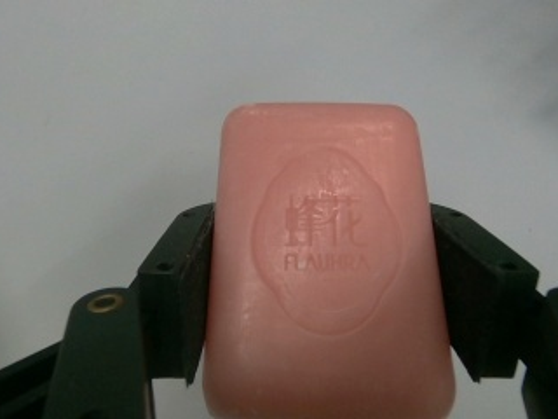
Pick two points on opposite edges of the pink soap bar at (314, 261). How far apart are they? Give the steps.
Real size ≈ 4.5 cm
Opposite edges: (213, 261), (435, 261)
Size in pixels = 435 - 213 = 222 px
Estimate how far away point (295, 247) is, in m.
0.07
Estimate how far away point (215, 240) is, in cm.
8.0
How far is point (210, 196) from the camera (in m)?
0.18
